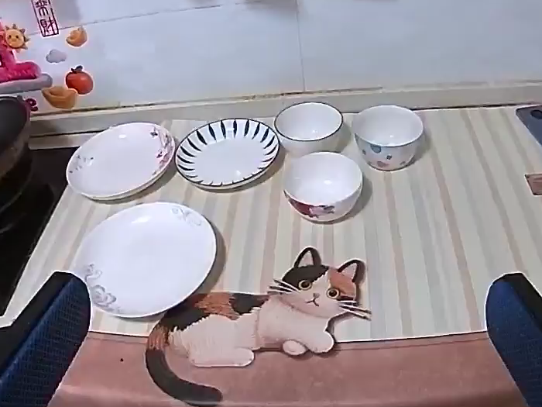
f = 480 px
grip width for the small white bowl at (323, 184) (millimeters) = 114
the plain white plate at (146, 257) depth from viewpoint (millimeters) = 632
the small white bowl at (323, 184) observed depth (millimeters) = 708
